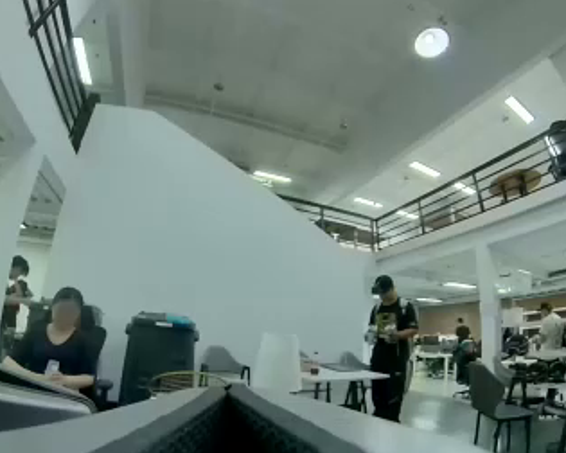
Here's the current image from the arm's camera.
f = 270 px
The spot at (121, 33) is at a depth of 3.15 m.
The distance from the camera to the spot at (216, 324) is 2.67 m.
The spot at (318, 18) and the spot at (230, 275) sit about 4.52 m from each other.
